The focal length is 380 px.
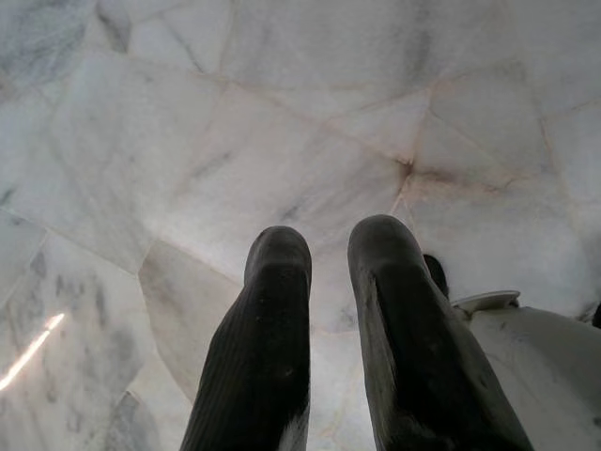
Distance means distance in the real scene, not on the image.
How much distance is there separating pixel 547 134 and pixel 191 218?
612 mm

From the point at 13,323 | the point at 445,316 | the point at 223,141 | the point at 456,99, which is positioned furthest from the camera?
the point at 13,323

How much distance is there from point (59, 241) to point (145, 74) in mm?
370

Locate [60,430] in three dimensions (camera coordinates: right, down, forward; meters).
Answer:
(-0.479, 0.406, 0.750)

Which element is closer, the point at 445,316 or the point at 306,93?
the point at 445,316

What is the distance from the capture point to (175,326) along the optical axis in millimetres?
707

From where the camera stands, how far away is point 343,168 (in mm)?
651

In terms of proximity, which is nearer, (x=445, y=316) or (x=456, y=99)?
(x=445, y=316)

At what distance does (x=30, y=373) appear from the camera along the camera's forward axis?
2.501 feet

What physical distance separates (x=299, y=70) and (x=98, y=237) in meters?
0.494

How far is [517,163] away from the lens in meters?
0.602

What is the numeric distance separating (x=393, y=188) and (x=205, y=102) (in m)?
0.372

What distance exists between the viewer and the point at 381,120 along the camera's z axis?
639 mm

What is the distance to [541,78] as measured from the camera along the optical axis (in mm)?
597

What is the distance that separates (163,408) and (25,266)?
1.315 feet

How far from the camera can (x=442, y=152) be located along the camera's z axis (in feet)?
2.040

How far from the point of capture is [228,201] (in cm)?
68.9

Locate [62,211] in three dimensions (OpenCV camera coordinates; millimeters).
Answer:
(-480, -26, 757)

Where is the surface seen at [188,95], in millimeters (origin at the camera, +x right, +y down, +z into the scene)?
(-212, -238, 703)

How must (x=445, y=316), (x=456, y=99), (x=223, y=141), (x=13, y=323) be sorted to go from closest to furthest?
1. (x=445, y=316)
2. (x=456, y=99)
3. (x=223, y=141)
4. (x=13, y=323)

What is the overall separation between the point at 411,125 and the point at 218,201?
0.360 meters

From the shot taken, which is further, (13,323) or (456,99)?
(13,323)

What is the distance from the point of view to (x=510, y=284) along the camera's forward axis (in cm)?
60.6
